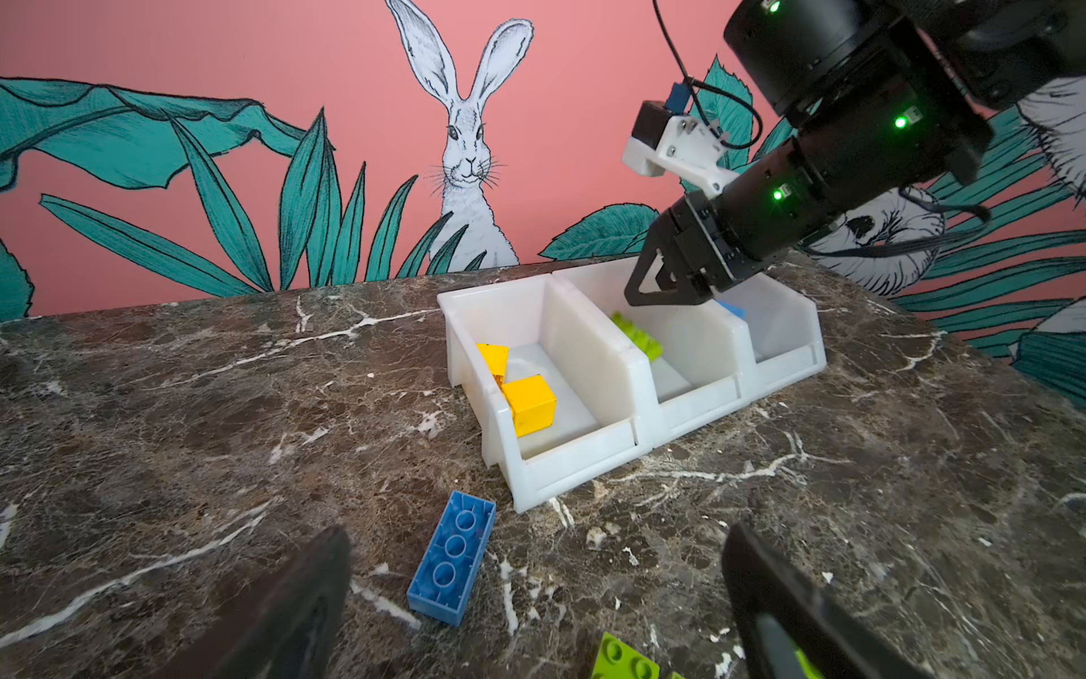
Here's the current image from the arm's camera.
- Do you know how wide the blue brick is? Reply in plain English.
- I'd put it at 3.6 cm.
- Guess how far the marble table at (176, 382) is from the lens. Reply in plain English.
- It's 34.2 cm away.
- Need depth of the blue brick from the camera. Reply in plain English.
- The blue brick sits about 23.3 cm away.
